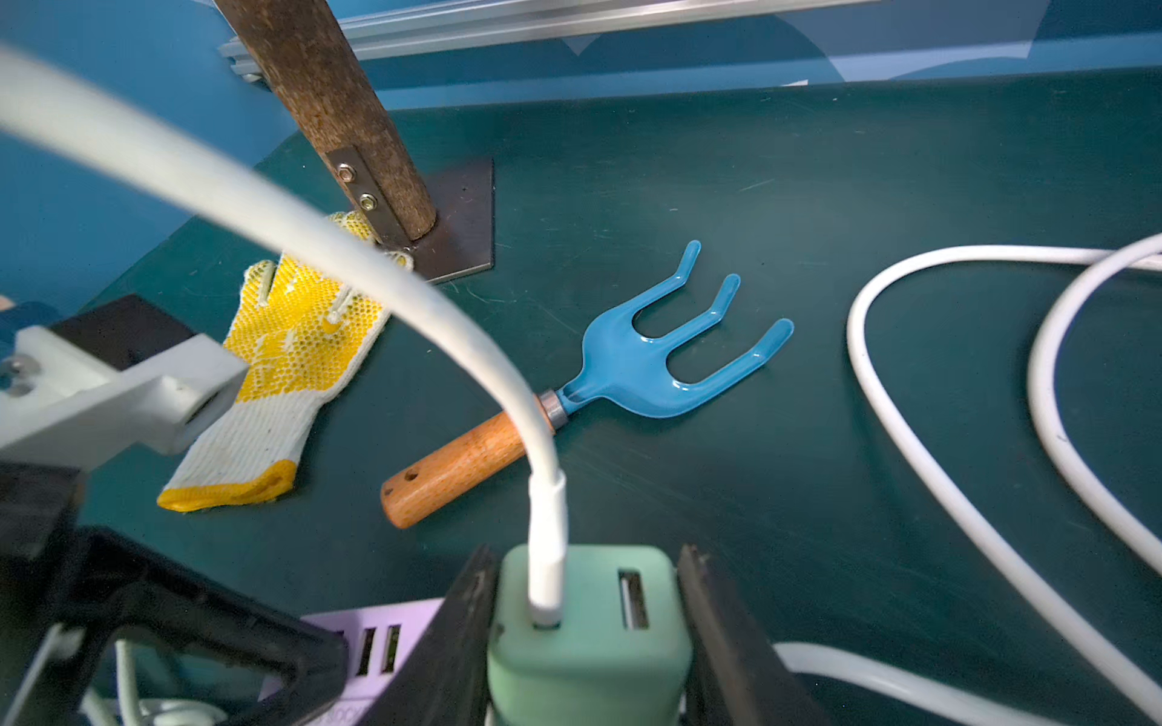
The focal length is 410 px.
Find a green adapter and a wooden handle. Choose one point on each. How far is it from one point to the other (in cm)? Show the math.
Green adapter: at (603, 669), depth ≈ 6.8 cm
Wooden handle: at (490, 447), depth ≈ 19.2 cm
Offset in the image plane ≈ 4.7 cm
Depth offset = 19.2 − 6.8 = 12.4 cm
Total distance = √(offset in the image plane² + depth offset²) = √(4.7² + 12.4²) = 13.3 cm
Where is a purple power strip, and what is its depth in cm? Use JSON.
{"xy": [381, 631], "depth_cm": 14.5}
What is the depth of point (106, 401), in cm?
11.7
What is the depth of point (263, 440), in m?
0.236
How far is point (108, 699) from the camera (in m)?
0.178
